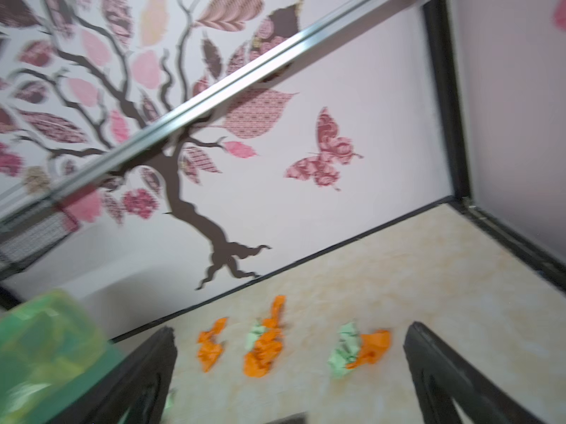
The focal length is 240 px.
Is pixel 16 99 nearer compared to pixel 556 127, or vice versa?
pixel 556 127

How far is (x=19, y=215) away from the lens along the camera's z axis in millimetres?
577

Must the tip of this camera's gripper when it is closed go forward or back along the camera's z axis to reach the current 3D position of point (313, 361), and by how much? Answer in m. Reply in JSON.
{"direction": "forward", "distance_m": 0.313}

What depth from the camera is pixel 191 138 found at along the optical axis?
532mm

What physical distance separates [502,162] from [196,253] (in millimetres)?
727

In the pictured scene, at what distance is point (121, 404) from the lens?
0.071 m

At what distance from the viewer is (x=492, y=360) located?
298mm

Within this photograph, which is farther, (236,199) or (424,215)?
(236,199)

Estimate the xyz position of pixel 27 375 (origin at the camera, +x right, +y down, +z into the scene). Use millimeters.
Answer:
(-378, 226, 375)

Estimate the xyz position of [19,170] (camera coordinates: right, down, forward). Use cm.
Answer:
(-59.5, -8.8, 55.2)

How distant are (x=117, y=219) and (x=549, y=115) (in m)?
0.865

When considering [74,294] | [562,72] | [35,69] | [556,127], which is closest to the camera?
[562,72]

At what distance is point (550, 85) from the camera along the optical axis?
0.296 metres

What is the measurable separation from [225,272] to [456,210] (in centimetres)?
59.7

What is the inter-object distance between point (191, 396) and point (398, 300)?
0.427 meters

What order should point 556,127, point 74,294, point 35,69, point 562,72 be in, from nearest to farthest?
point 562,72 → point 556,127 → point 35,69 → point 74,294

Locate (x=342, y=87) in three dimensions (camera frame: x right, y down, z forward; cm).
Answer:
(12.6, -24.7, 49.0)

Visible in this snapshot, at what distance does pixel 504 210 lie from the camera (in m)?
0.472

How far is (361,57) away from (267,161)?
0.929 feet

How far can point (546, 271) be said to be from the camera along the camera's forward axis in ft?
1.119

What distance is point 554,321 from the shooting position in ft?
0.964

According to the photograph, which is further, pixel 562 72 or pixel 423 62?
pixel 423 62

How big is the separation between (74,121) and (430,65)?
2.428 ft

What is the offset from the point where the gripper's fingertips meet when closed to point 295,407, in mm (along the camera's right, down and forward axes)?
(18, 231, 277)

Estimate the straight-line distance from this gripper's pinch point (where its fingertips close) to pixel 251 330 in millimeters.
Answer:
478

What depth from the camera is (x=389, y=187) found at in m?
0.590

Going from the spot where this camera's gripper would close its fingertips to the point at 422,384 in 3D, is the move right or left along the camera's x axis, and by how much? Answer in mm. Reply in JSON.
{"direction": "right", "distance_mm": 48}
